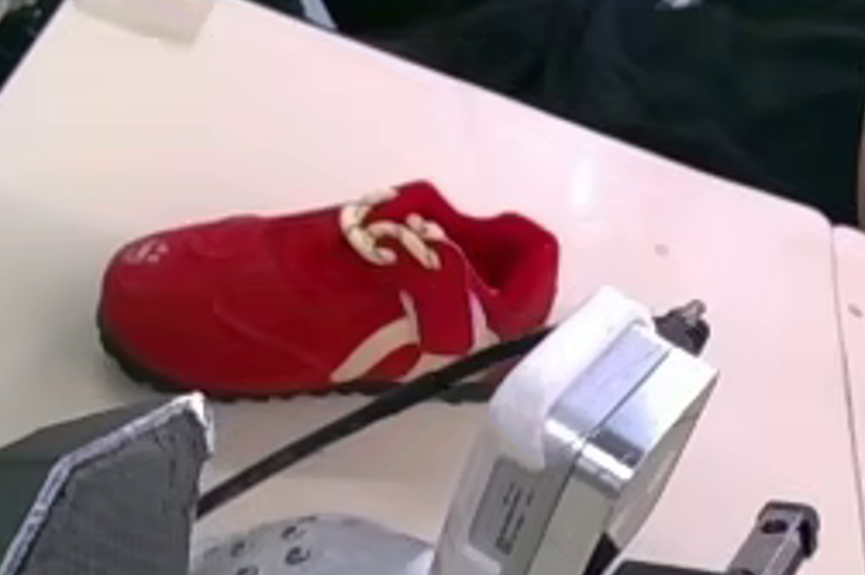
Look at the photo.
* **estimated width of the red shoe at (356, 297) (centimeters):** 7
* **longest extent of the red shoe at (356, 297) (centimeters):** 17
